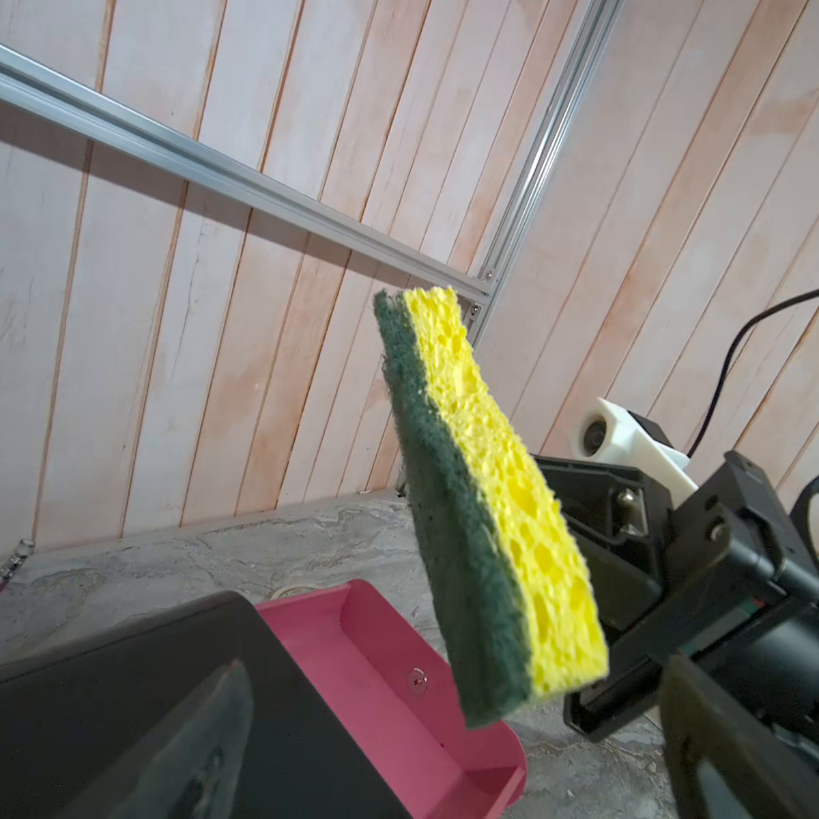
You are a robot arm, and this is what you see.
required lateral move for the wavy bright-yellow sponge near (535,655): right
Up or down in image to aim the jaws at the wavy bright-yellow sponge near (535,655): up
